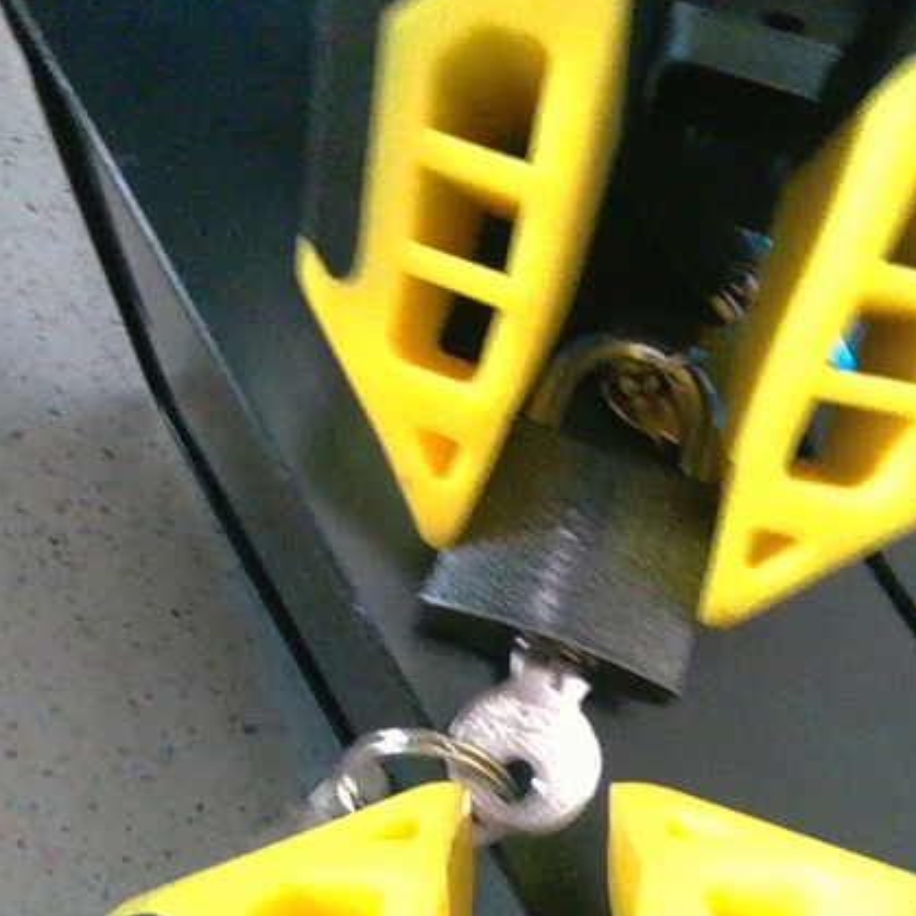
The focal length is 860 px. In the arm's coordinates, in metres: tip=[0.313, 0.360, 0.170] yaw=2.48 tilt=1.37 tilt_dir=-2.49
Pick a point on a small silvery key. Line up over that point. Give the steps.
Small silvery key: pixel (534, 755)
Where the gripper would land: (540, 825)
Offset right in the image ≈ -0.003 m
Offset up in the image ≈ 0.007 m
Image right, in the arm's axes = (cos(yaw), sin(yaw)) = (cos(2.48), sin(2.48)) = (-0.789, 0.614)
Image up, in the arm's axes = (-sin(yaw), cos(yaw)) = (-0.614, -0.789)
Move = offset right × image right + offset up × image up = -0.003 × (-0.789, 0.614) + 0.007 × (-0.614, -0.789) = (-0.002, -0.007) m
New position = tip + move = (0.313, 0.360) + (-0.002, -0.007) = (0.311, 0.353) m
Distance to move = √((-0.002)² + (-0.007)²) = 0.007 m
Already lined up (within 0.02 m)? 0.007 < 0.02, so yes
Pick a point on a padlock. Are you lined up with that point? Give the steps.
Padlock: pixel (582, 558)
Where the gripper would land: (540, 825)
Offset right in the image ≈ -0.010 m, after correcting for the viewing angle (in raw pixels, the point is right of the landing spot)
Offset up in the image ≈ 0.024 m
Image right, in the arm's axes = (cos(yaw), sin(yaw)) = (cos(2.48), sin(2.48)) = (-0.789, 0.614)
Image up, in the arm's axes = (-sin(yaw), cos(yaw)) = (-0.614, -0.789)
Move = offset right × image right + offset up × image up = -0.010 × (-0.789, 0.614) + 0.024 × (-0.614, -0.789) = (-0.007, -0.025) m
New position = tip + move = (0.313, 0.360) + (-0.007, -0.025) = (0.306, 0.335) m
Distance to move = √((-0.007)² + (-0.025)²) = 0.026 m
Lined up (within 0.02 m)? 0.026 ≥ 0.02, so no
